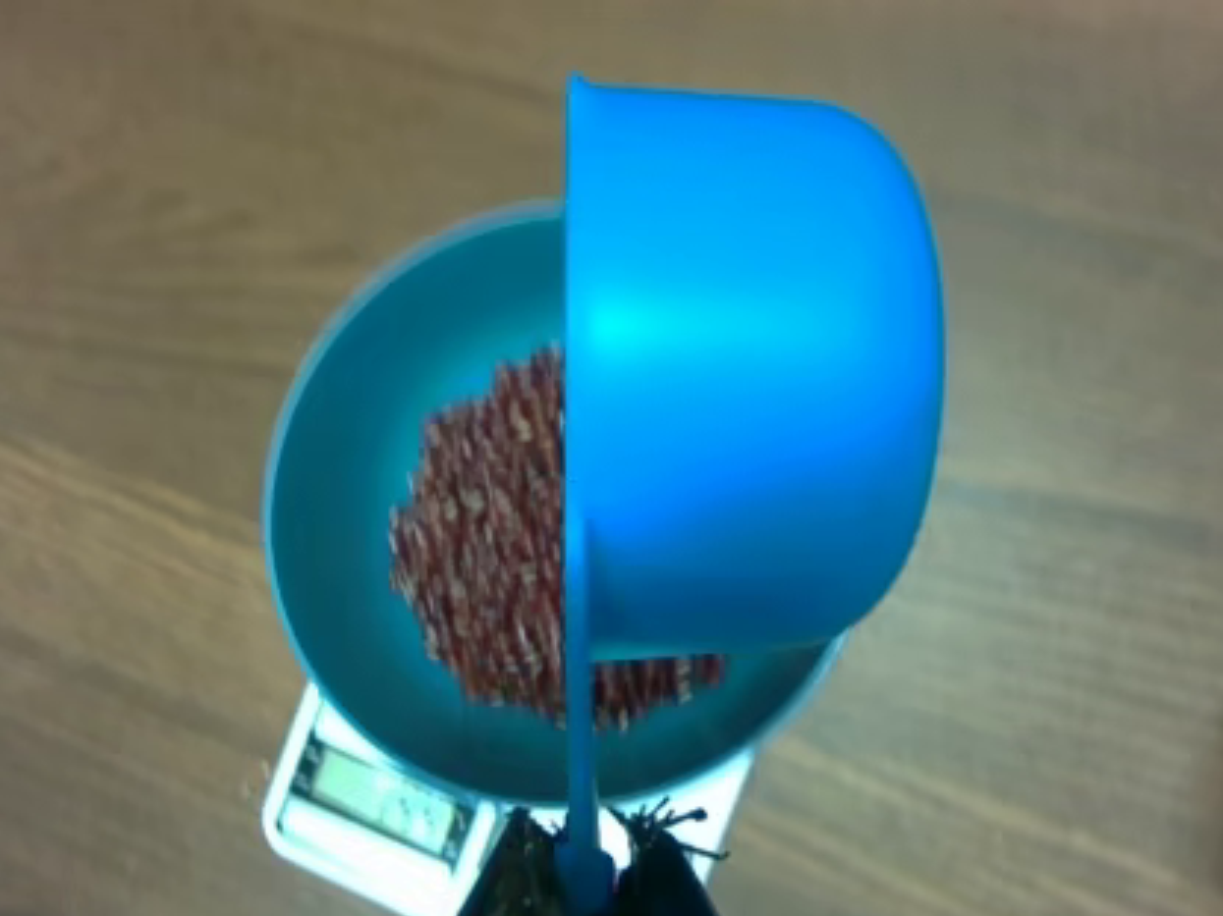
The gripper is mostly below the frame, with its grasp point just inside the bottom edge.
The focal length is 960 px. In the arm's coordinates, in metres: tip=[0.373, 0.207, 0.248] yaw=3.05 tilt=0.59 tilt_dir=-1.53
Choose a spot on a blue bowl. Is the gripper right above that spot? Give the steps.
Blue bowl: pixel (458, 310)
Where the gripper would land: (670, 749)
Error right in the image ≈ -0.069 m
Error up in the image ≈ 0.134 m
Image right, in the arm's axes = (cos(yaw), sin(yaw)) = (cos(3.05), sin(3.05)) = (-0.996, 0.091)
Image up, in the arm's axes = (-sin(yaw), cos(yaw)) = (-0.091, -0.996)
Move = error right × image right + error up × image up = -0.069 × (-0.996, 0.091) + 0.134 × (-0.091, -0.996) = (0.057, -0.140) m
Target = tip + move = (0.373, 0.207) + (0.057, -0.140) = (0.430, 0.067) m
Length of the move = √(0.057² + (-0.140)²) = 0.151 m
Lined up (within 0.02 m)? 0.151 ≥ 0.02, so no
